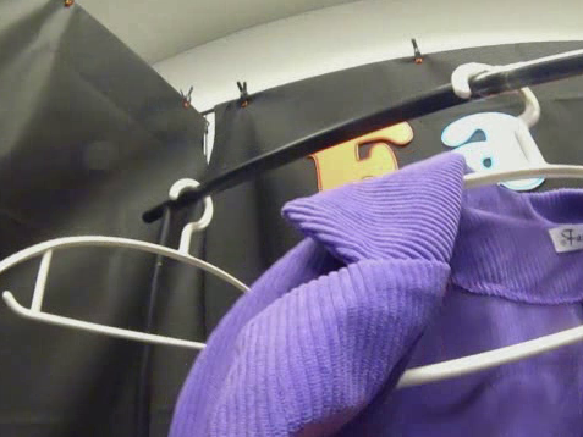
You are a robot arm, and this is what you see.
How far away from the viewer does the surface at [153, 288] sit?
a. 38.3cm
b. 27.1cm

a.

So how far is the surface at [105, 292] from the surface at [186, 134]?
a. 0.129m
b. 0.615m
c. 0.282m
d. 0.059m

b.

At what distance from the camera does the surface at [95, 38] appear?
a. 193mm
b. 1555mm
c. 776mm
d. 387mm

c.

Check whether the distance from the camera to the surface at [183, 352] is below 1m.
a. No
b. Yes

b.

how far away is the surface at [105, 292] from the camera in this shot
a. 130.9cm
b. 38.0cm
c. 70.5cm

c.

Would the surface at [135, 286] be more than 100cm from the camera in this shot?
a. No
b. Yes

a.

